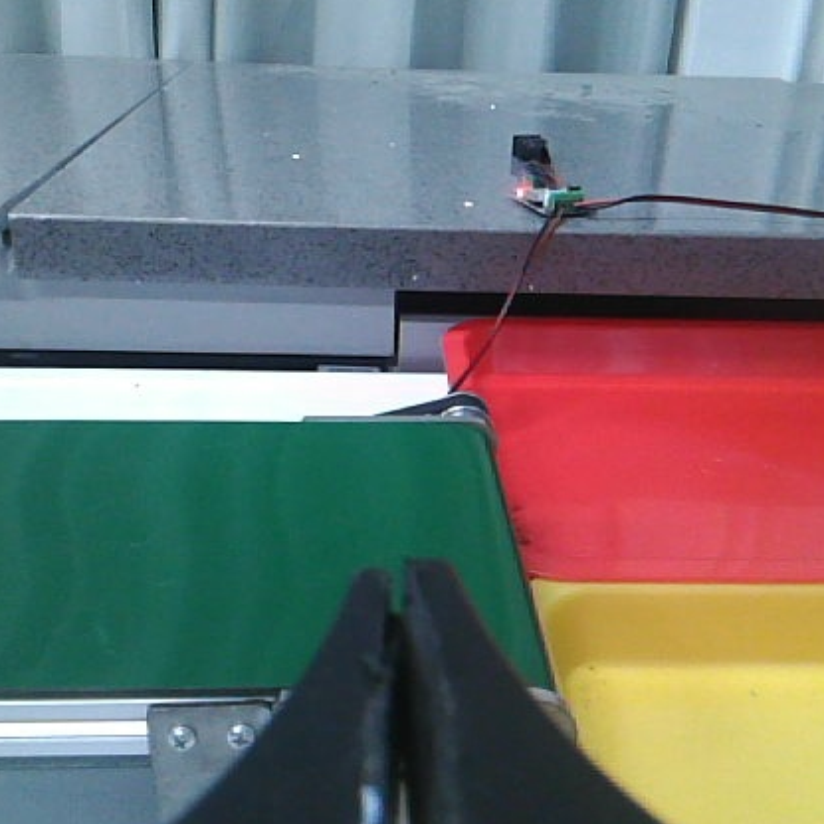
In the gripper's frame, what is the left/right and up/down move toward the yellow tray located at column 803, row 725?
0.139 m right, then 0.166 m down.
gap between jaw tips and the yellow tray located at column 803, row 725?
0.284 m.
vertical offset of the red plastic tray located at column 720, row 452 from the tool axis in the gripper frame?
0.151 m down.
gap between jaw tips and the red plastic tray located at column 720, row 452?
0.440 m.
